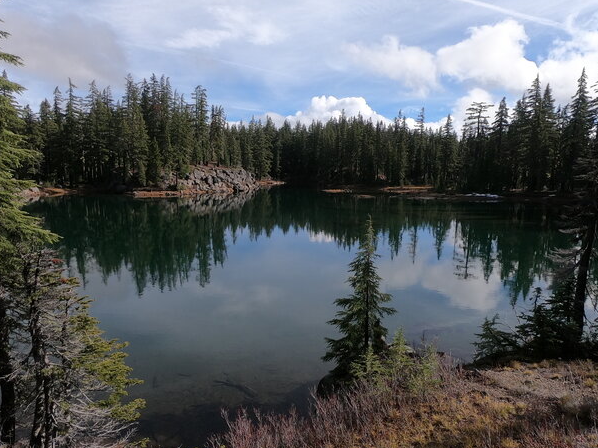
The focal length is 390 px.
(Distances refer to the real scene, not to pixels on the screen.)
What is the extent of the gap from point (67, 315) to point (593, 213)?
21.9 m

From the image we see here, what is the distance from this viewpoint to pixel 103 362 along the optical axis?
38.9 feet

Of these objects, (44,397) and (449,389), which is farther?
(449,389)

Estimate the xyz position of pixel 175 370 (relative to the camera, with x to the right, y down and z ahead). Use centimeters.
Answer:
(-597, 709, 1873)

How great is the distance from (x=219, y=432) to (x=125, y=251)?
1307 inches

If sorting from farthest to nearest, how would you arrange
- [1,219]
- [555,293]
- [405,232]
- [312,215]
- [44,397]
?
[312,215] → [405,232] → [555,293] → [1,219] → [44,397]

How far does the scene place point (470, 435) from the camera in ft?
33.9

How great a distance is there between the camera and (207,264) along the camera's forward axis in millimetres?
39831

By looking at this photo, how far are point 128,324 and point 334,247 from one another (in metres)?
27.5

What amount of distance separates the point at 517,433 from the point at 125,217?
62786mm

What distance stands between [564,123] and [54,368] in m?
88.9

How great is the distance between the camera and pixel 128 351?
67.3 ft

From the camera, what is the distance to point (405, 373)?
1488 cm

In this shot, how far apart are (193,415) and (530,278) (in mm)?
29841

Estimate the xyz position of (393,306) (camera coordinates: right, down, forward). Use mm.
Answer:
(6393, 5628, 26648)

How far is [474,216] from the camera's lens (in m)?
64.1

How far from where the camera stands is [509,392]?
13.5 meters

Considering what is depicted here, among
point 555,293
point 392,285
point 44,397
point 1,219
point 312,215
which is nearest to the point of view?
point 44,397

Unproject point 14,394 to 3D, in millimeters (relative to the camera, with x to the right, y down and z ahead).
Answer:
(-9150, 5495, 12376)

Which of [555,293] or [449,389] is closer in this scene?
[449,389]

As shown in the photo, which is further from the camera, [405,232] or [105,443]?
[405,232]

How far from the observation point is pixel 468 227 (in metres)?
55.8

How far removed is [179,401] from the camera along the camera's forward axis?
53.4 feet
